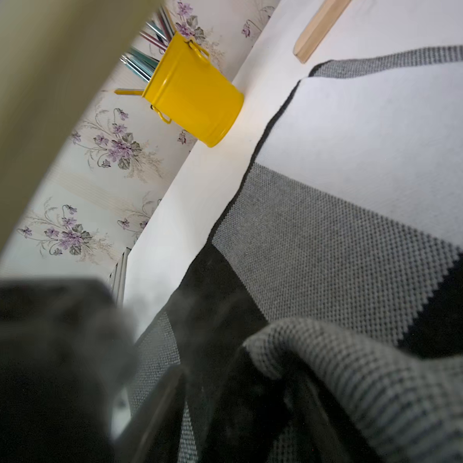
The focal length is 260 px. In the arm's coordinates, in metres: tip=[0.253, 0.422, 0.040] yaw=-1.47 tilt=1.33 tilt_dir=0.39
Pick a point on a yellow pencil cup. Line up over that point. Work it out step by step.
Yellow pencil cup: at (189, 92)
Going straight down, the gripper lands at: (235, 378)
Error right in the image ≈ -0.068 m
Error up in the image ≈ 0.330 m
Image right, in the arm's axes = (cos(yaw), sin(yaw)) = (cos(-1.47), sin(-1.47)) = (0.101, -0.995)
Image up, in the arm's axes = (-sin(yaw), cos(yaw)) = (0.995, 0.101)
Move = error right × image right + error up × image up = -0.068 × (0.101, -0.995) + 0.330 × (0.995, 0.101) = (0.321, 0.101) m
New position = tip + move = (0.253, 0.422) + (0.321, 0.101) = (0.574, 0.523) m
Length of the move = √(0.321² + 0.101²) = 0.337 m
Lined up to begin with (within 0.02 m)? 0.337 ≥ 0.02, so no
